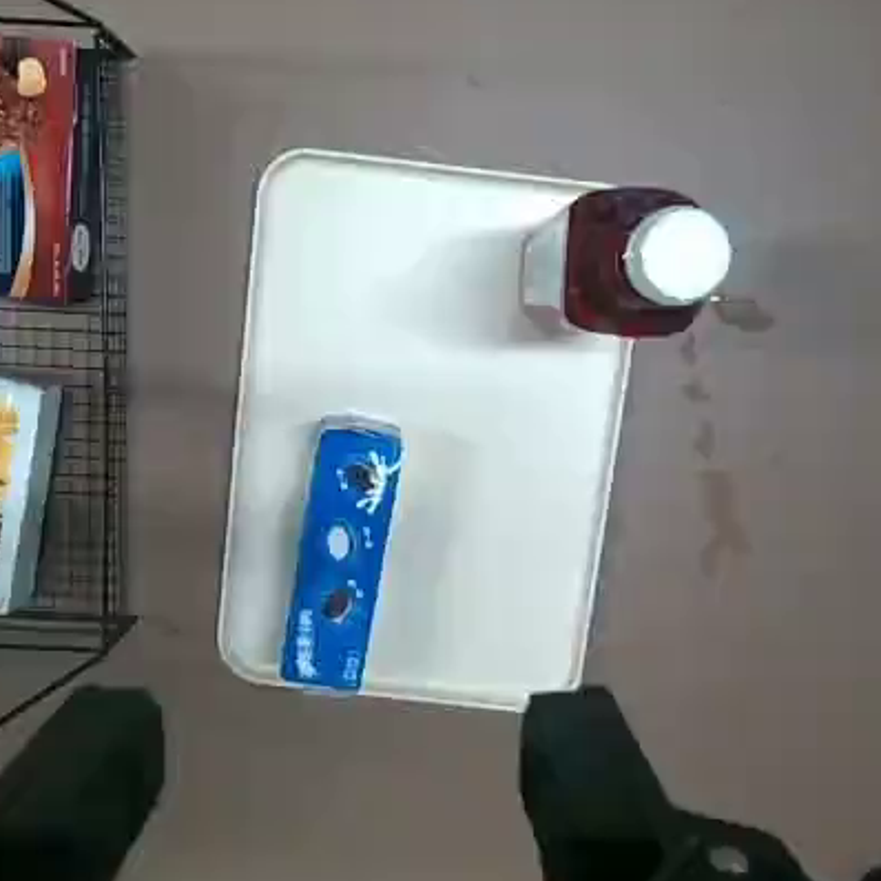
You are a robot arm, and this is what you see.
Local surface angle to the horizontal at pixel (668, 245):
4 degrees
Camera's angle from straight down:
9 degrees
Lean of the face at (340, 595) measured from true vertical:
89 degrees
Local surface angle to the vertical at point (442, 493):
90 degrees
